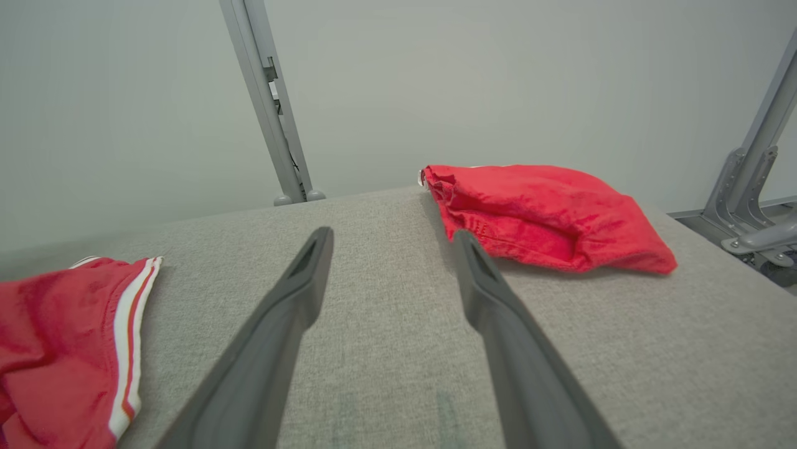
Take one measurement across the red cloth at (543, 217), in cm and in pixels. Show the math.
Actual span: about 14.9 cm
Opposite edges: (441, 215), (647, 221)
Apparent span = sqrt((647 - 441)^2 + (221 - 215)^2) = 206 px
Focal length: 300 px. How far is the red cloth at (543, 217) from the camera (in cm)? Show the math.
Depth = focal length * actual span / apparent span = 300 * 14.9 / 206 = 21.7 cm
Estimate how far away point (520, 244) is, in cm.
20.6
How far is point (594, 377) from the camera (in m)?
0.150
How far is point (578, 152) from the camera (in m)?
0.647
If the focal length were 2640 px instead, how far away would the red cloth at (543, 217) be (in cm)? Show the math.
Depth = focal length * actual span / apparent span = 2640 * 14.9 / 206 = 191.0 cm
